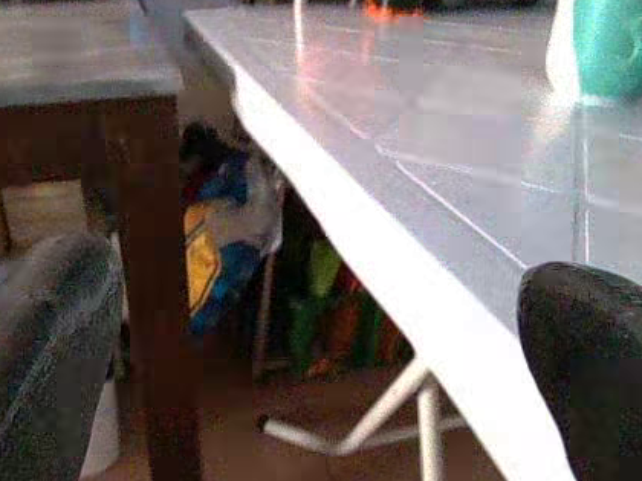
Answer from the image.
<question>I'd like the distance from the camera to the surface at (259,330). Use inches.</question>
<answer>That's 43.7 inches.</answer>
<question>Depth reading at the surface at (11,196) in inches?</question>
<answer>The surface at (11,196) sits about 38.5 inches away.</answer>
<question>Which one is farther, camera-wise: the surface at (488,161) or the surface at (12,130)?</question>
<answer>That would be the surface at (12,130).</answer>
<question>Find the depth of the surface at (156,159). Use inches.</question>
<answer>The camera is 20.7 inches from the surface at (156,159).</answer>
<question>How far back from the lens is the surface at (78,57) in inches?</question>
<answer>20.2 inches from the camera.</answer>
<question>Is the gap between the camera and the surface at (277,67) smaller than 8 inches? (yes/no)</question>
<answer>no</answer>
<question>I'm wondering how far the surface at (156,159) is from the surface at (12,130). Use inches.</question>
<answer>I'd say 4.6 inches.</answer>
